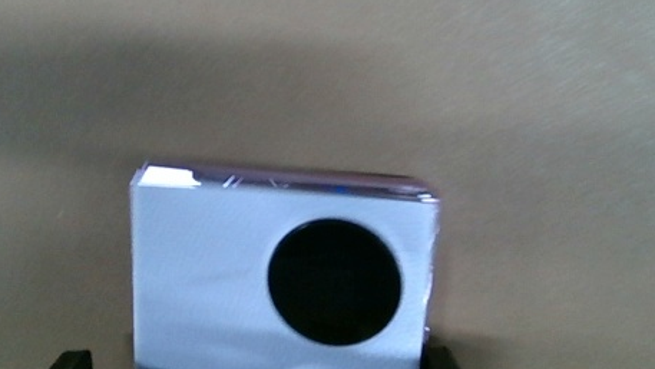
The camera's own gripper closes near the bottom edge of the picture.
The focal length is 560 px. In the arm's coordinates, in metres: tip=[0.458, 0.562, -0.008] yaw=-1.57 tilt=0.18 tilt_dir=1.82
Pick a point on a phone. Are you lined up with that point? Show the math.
Phone: at (284, 328)
Where the gripper would land: (258, 359)
Gap right in the picture ≈ 0.012 m
Gap up in the picture ≈ 0.022 m
Picture right, in the arm's axes = (cos(yaw), sin(yaw)) = (cos(-1.57), sin(-1.57)) = (0.001, -1.000)
Picture up, in the arm's axes = (-sin(yaw), cos(yaw)) = (1.000, 0.001)
Move = gap right × picture right + gap up × picture up = 0.012 × (0.001, -1.000) + 0.022 × (1.000, 0.001) = (0.022, -0.012) m
Target = tip + move = (0.458, 0.562) + (0.022, -0.012) = (0.480, 0.550) m
Distance to move = √(0.022² + (-0.012)²) = 0.025 m
Lined up (within 0.02 m)? 0.025 ≥ 0.02, so no
